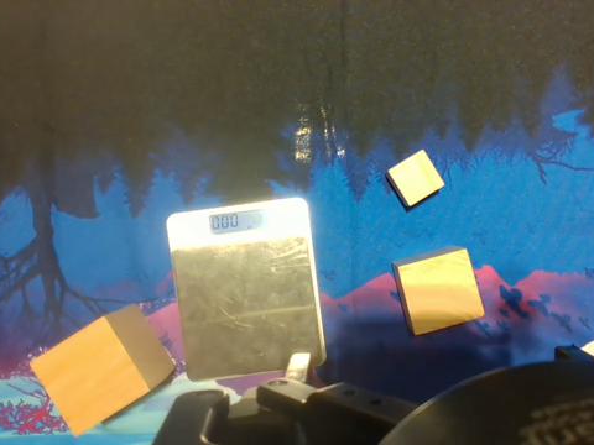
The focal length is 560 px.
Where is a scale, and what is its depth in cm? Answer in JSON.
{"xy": [240, 245], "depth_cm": 41.3}
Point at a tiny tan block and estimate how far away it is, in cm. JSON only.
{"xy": [416, 179], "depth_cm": 39.5}
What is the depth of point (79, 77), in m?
0.423
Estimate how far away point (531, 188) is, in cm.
42.5
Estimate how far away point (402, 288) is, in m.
0.380
